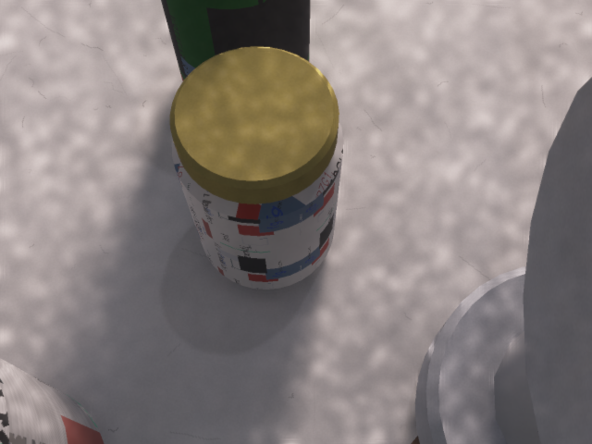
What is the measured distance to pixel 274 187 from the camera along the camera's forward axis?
0.703 feet

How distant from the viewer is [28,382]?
21.4 cm

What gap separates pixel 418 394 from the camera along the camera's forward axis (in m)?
0.272

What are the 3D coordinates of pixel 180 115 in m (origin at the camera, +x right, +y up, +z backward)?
(-0.039, 0.036, -0.223)

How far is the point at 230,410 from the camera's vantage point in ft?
0.923

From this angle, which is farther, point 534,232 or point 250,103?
point 250,103

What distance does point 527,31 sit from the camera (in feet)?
1.201

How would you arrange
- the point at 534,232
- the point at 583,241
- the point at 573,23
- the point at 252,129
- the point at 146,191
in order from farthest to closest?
the point at 573,23 → the point at 146,191 → the point at 252,129 → the point at 534,232 → the point at 583,241

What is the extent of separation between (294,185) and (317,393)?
0.357 feet

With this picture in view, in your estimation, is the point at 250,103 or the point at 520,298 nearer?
the point at 250,103

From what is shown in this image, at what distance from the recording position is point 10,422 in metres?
0.180

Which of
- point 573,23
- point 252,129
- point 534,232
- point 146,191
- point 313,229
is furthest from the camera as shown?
point 573,23

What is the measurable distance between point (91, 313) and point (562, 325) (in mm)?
218

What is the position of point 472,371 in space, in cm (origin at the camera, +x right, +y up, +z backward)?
(6.8, -5.8, -25.2)

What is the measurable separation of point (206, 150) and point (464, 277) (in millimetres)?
148

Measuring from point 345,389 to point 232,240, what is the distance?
88mm

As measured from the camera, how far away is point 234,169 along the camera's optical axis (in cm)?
21.4

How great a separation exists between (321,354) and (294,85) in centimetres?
12.4

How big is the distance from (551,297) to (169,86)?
25.3 centimetres

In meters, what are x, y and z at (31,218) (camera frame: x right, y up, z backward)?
(-0.129, 0.002, -0.320)

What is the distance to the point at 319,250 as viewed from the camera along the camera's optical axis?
284 mm

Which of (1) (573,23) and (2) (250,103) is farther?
(1) (573,23)

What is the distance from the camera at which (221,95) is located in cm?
22.7
